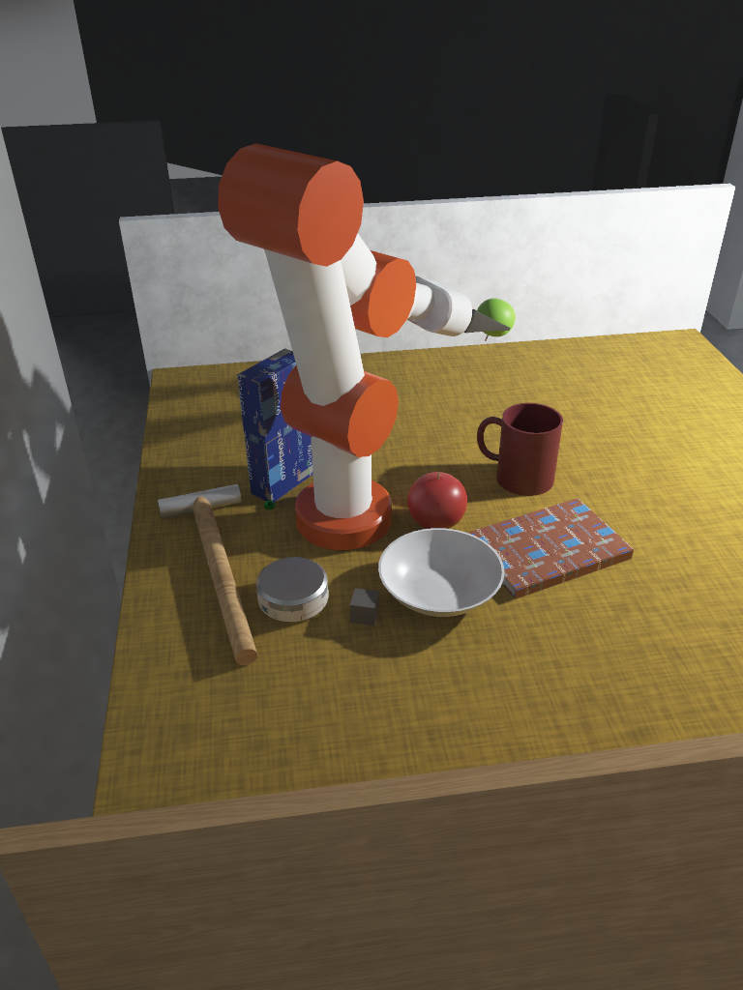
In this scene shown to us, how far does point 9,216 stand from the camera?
49.45 inches

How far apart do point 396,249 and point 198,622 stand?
75.9 cm

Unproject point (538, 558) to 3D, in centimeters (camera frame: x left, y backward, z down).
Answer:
(-20.9, -106.2, 7.9)

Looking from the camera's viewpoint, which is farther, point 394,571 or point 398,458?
point 398,458

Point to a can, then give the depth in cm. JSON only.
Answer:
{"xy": [292, 589], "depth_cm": 99.3}

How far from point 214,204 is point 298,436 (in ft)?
12.968

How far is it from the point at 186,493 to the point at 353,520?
0.266 m

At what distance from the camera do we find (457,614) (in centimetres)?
96.7

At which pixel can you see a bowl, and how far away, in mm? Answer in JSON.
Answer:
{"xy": [441, 571], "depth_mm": 1061}

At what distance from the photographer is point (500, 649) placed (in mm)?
961

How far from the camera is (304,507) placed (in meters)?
1.120

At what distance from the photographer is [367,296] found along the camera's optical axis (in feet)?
3.292

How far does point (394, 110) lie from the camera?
4255mm

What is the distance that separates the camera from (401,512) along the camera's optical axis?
1.165 metres

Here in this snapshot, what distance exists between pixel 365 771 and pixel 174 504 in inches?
19.03

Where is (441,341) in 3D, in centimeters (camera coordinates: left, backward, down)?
(-12.9, -155.7, -28.2)

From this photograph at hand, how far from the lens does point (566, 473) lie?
1237 millimetres

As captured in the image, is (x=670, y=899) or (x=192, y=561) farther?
(x=192, y=561)

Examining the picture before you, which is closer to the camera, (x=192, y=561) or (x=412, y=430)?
(x=192, y=561)
